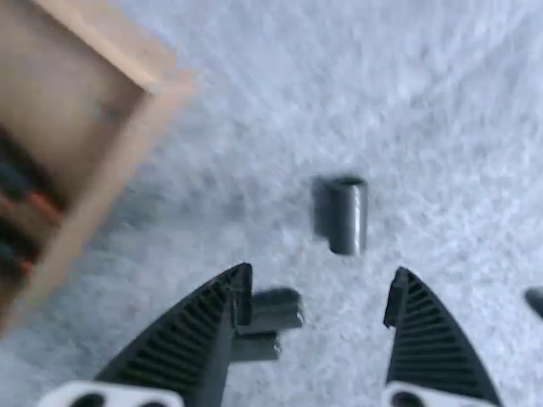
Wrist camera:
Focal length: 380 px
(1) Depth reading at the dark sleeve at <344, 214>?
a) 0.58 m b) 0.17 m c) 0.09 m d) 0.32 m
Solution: b)
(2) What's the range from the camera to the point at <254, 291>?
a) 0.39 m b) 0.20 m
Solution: b)
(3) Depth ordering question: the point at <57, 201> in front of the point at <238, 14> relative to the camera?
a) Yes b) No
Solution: b)
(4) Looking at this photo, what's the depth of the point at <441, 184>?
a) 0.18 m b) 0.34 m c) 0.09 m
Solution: a)
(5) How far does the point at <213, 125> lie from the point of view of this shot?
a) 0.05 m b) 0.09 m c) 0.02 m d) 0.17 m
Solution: d)
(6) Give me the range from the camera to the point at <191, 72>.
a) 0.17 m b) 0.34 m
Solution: a)
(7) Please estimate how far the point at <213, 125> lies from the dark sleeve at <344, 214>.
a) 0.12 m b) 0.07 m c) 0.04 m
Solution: b)
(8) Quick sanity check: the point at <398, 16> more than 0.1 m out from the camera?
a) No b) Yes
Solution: b)
